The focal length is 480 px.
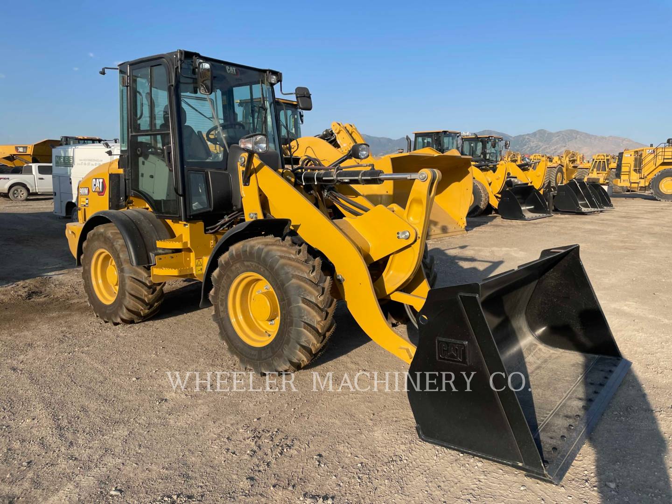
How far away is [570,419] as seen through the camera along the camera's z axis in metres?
3.09

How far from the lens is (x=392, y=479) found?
2713mm

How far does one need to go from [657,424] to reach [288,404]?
2514 millimetres

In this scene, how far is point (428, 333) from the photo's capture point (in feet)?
9.55

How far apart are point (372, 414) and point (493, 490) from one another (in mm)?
1020

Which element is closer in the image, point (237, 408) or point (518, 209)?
point (237, 408)

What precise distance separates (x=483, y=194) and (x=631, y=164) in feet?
45.9

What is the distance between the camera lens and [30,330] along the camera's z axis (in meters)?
5.21

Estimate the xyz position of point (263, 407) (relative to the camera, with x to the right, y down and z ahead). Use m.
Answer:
(-0.53, 1.14, 3.51)

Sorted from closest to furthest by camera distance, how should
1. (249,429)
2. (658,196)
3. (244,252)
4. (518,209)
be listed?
(249,429)
(244,252)
(518,209)
(658,196)

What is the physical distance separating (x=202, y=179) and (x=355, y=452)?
2.88 meters

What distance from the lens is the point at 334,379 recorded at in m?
3.96

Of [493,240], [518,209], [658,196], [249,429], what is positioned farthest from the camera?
[658,196]

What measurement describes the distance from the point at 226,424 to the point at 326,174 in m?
2.31

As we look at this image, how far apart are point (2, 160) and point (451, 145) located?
86.7 ft

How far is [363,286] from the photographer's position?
12.0ft

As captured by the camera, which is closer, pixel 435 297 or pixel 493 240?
pixel 435 297

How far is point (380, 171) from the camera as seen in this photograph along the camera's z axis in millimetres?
4031

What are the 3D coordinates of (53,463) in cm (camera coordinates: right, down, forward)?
(-168, 126, 287)

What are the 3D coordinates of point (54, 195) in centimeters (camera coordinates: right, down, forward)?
(-836, -169, 1430)

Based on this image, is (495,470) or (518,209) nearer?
(495,470)

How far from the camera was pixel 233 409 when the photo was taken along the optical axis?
3.50m

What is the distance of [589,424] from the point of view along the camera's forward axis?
304cm
